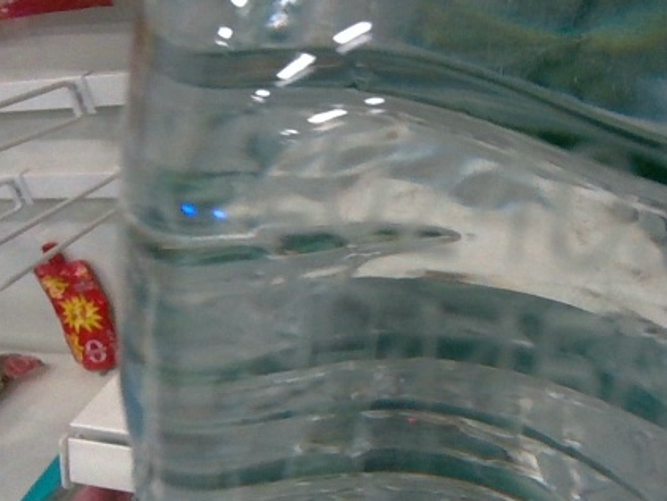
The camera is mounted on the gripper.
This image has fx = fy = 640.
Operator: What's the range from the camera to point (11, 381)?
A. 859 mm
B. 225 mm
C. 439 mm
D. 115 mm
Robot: A
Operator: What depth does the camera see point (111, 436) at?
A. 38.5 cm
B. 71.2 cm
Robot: A
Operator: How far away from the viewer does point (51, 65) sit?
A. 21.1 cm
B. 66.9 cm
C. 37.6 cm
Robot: B
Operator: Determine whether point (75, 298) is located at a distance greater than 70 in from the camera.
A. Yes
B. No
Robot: B
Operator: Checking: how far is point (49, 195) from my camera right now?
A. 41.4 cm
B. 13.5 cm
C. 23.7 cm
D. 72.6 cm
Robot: D
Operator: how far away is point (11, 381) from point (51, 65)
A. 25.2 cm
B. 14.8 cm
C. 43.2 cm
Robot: C
